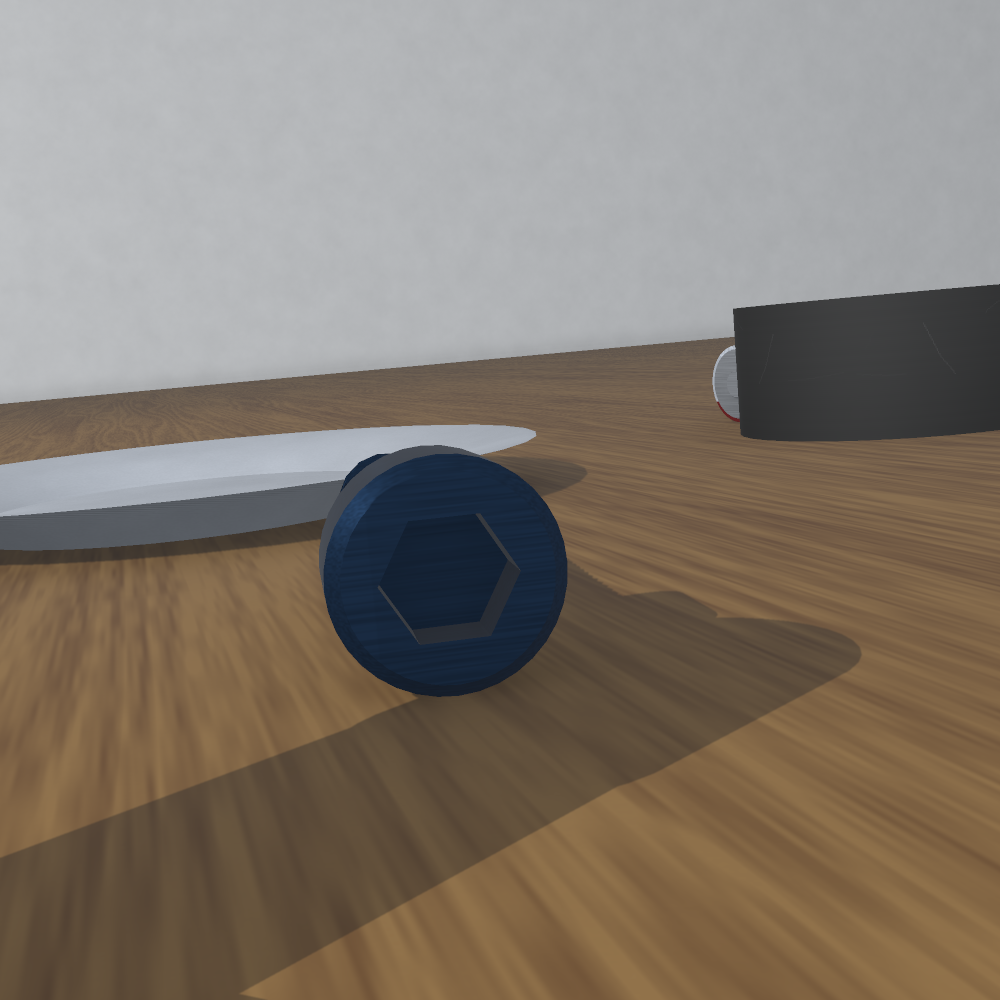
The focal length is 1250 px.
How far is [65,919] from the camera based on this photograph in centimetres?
10.3

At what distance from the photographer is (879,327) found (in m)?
0.412

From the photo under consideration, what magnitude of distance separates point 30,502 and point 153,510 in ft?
0.419

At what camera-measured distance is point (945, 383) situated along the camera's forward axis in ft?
1.347

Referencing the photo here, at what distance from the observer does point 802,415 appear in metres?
0.432

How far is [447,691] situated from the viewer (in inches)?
6.19

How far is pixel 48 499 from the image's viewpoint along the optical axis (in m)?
0.414

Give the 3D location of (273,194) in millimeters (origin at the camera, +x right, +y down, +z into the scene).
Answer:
(-480, -648, 2642)

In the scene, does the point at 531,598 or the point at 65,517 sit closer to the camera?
the point at 531,598

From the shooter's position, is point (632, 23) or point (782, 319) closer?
point (782, 319)

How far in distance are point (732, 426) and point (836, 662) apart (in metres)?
0.367

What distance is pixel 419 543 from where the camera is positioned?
0.162 meters

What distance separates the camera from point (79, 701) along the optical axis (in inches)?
6.77

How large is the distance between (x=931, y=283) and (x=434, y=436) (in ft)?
9.722

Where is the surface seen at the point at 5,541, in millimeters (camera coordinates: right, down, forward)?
(-128, 11, 324)

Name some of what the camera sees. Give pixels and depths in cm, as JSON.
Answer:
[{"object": "plate", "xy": [200, 479], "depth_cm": 44.3}]
